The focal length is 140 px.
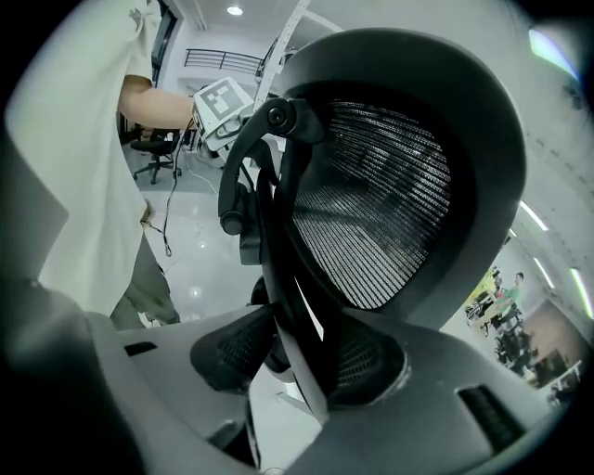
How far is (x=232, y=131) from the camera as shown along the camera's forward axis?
0.594 ft

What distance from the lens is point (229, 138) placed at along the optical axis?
18.9 cm

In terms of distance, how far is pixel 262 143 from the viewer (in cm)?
22.7

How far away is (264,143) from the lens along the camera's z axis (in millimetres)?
226

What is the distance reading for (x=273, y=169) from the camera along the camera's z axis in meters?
0.26

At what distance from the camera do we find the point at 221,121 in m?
0.16

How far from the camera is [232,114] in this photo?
163 mm
